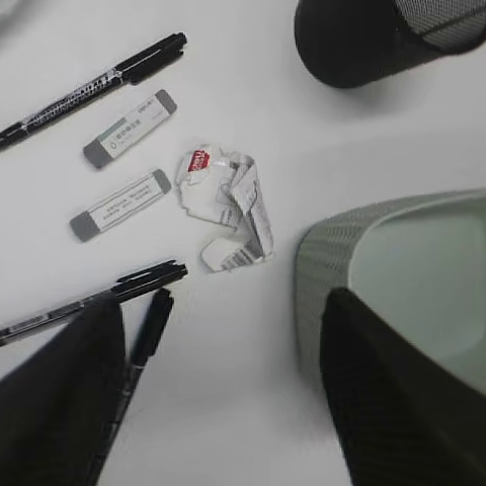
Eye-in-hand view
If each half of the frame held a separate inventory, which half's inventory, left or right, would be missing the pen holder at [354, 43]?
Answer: left
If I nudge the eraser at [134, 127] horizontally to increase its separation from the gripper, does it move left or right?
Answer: left
